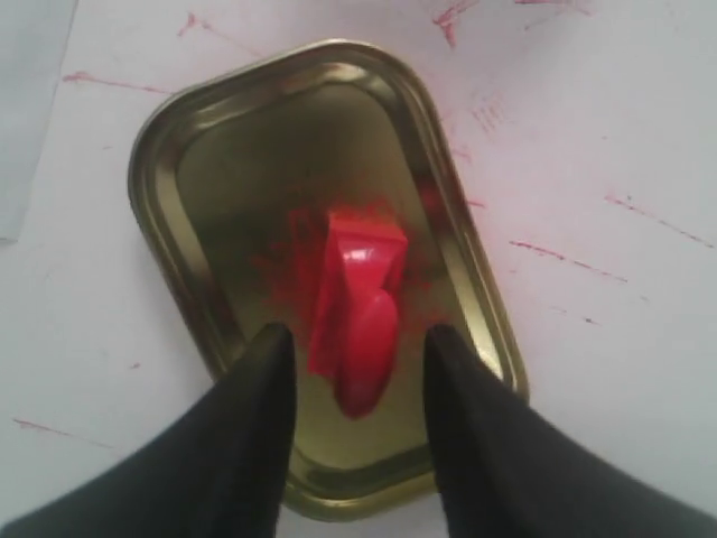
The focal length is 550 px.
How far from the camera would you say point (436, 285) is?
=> 16.7 cm from the camera.
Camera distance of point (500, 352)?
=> Somewhere near 17.3 cm.
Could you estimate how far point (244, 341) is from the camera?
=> 16.2 cm, roughly.
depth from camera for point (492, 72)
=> Estimated at 16.5 cm.
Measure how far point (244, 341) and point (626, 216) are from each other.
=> They're about 12.4 cm apart.
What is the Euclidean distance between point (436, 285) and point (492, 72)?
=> About 6.6 cm.
